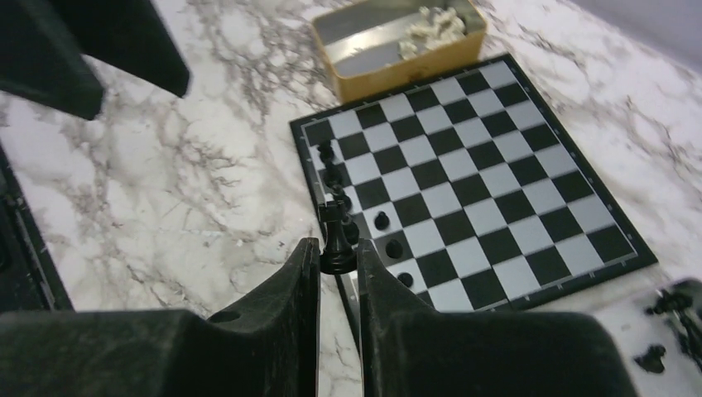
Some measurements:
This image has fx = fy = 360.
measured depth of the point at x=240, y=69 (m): 0.493
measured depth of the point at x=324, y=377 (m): 0.323
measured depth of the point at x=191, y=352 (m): 0.035
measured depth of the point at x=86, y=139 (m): 0.469
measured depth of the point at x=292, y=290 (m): 0.090
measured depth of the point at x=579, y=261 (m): 0.327
